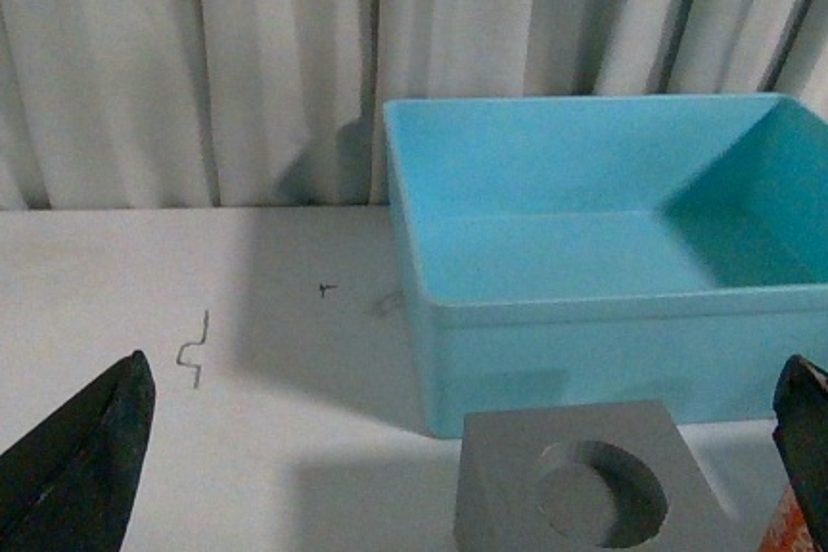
1. Is the fingertip distance to the round-hole cube near (589, 537) shorter than 100 mm? True or false?
False.
